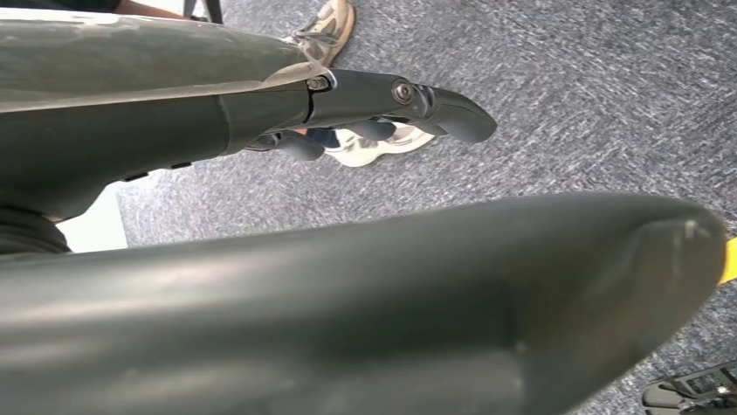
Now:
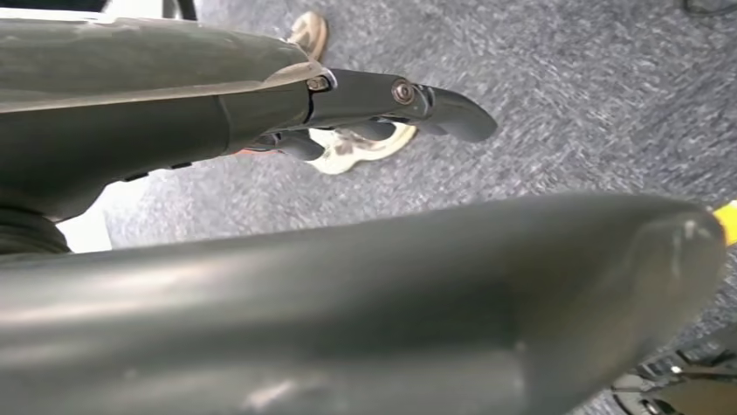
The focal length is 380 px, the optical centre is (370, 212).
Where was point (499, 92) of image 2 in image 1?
[537, 85]
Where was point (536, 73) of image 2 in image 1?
[579, 66]
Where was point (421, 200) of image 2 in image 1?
[446, 197]
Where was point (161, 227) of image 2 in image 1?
[175, 215]
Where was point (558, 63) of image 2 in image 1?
[604, 55]
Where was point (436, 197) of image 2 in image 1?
[462, 195]
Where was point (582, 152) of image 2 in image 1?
[626, 152]
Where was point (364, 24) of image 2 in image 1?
[394, 10]
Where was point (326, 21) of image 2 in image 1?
[353, 7]
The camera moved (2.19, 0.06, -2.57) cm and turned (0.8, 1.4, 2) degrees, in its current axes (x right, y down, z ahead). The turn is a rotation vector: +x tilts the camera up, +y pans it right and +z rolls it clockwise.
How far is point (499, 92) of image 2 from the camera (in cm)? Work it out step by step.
Same point in image 1: (537, 85)
Lens distortion: small
With the camera's turn undone = (537, 85) rotated by (-0.8, -1.4, -2) degrees = (521, 87)
Parallax in x = 521 − 499 = 22 px
Pixels from centre = 521 − 370 = 151 px
Depth = (focal length × move right − pixels from centre × move ahead) ÷ parallax = (380 × 2.19 − 151 × (-2.57)) ÷ 22 = (832.2 − (-388.07)) ÷ 22 = 1220.27 ÷ 22 = 55.5 cm
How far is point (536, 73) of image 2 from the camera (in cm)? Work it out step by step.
Same point in image 1: (579, 66)
Lens distortion: small
With the camera's turn undone = (579, 66) rotated by (-0.8, -1.4, -2) degrees = (561, 67)
Parallax in x = 561 − 536 = 25 px
Pixels from centre = 561 − 370 = 191 px
Depth = (focal length × move right − pixels from centre × move ahead) ÷ parallax = (380 × 2.19 − 191 × (-2.57)) ÷ 25 = (832.2 − (-490.87)) ÷ 25 = 1323.07 ÷ 25 = 52.9 cm
